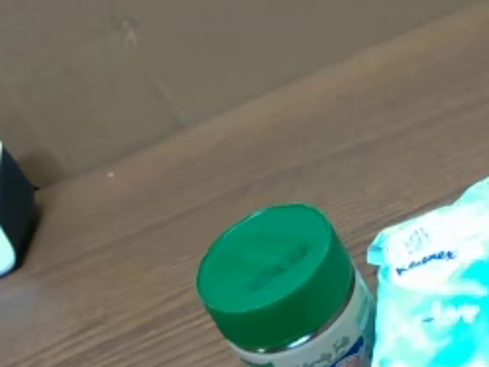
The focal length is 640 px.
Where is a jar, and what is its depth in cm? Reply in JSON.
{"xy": [281, 287], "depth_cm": 25.5}
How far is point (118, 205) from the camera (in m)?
0.588
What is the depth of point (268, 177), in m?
0.502
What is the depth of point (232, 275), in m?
0.275
